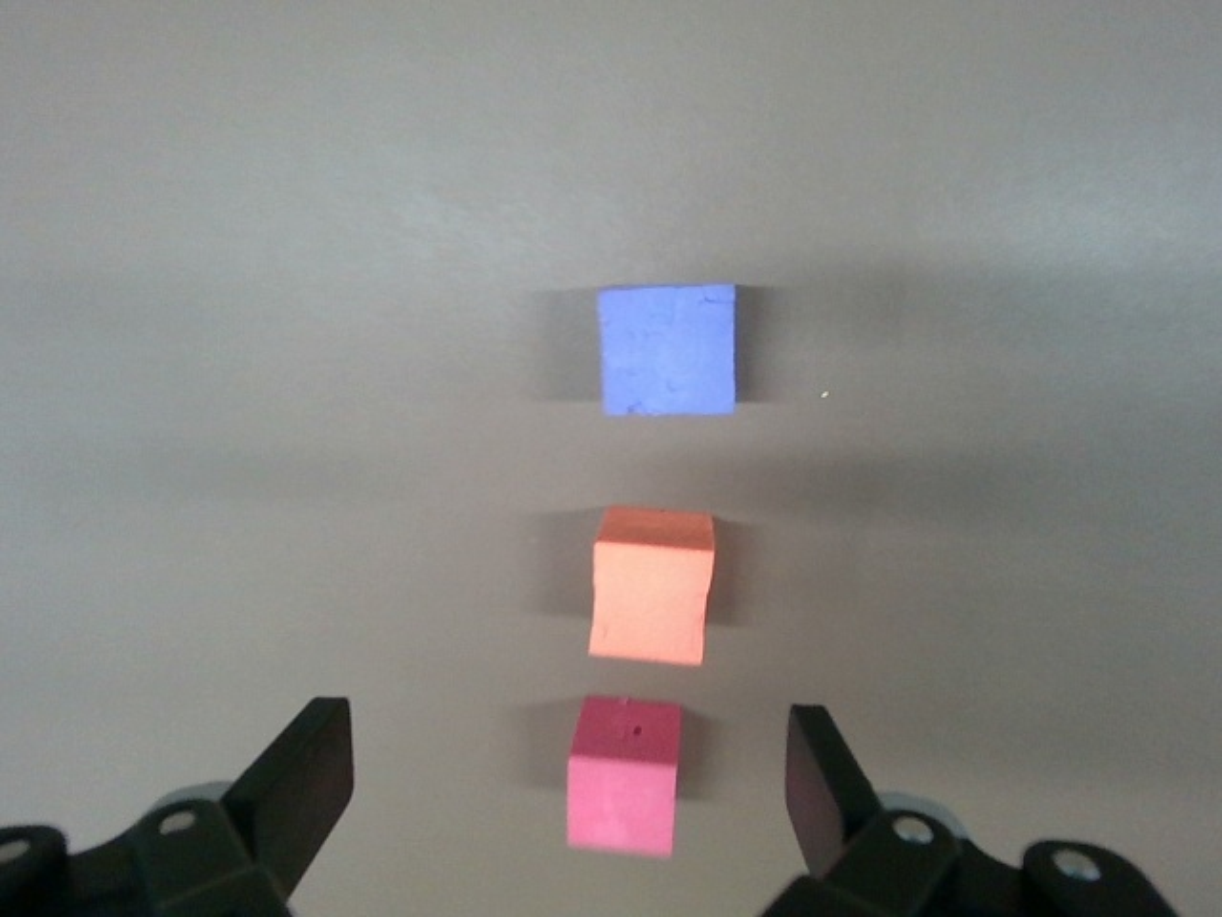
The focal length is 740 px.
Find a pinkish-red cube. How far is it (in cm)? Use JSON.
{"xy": [625, 772], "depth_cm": 40.2}
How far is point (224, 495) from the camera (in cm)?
44.7
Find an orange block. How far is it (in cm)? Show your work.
Pixel: (653, 583)
Edge pixels: (643, 659), (658, 511)
Size in the image = sqrt((658 - 643)^2 + (659 - 511)^2) = 149 px
Actual size: about 8.0 cm
Depth = focal length * actual size / size in the image = 740 * 8.0 / 149 = 39.7 cm
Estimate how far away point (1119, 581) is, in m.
0.405
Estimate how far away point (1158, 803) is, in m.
0.437
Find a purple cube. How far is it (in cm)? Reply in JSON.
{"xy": [667, 350], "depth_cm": 34.0}
